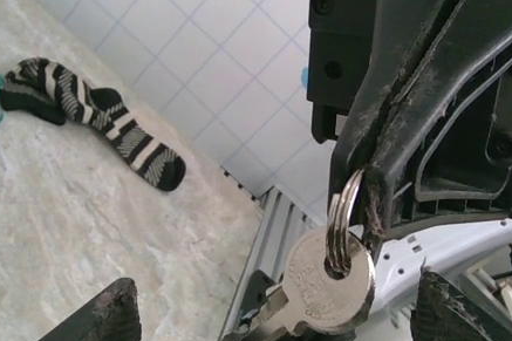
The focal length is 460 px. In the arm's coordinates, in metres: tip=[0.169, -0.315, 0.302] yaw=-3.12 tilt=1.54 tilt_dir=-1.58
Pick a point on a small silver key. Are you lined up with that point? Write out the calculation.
Small silver key: pixel (323, 285)
Where the gripper would land if lowered straight down: (275, 299)
Gap right in the picture: about -0.003 m
Gap up in the picture: about -0.009 m, after correcting for the viewing angle (in raw pixels, the point is above the landing spot)
Picture right, in the arm's axes = (cos(yaw), sin(yaw)) = (cos(-3.12), sin(-3.12)) = (-1.000, -0.022)
Picture up, in the arm's axes = (-sin(yaw), cos(yaw)) = (0.022, -1.000)
Move = gap right * picture right + gap up * picture up = -0.003 * (-1.000, -0.022) + (-0.009) * (0.022, -1.000) = (0.003, 0.009) m
Goal = tip + move = (0.169, -0.315) + (0.003, 0.009) = (0.172, -0.306) m
Distance to move = sqrt(0.003^2 + 0.009^2) = 0.009 m
Lined up (within 0.02 m)? 0.009 < 0.02, so yes
